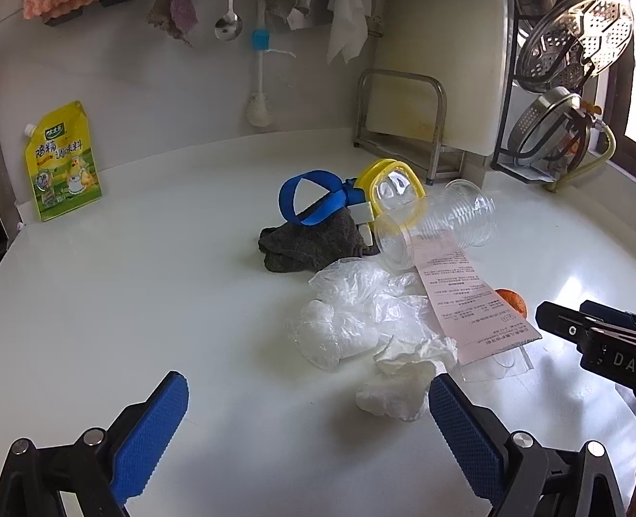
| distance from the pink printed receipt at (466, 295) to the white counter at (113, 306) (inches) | 11.1 |
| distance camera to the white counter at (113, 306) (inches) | 8.1 |
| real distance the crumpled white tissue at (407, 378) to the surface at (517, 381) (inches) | 4.3 |
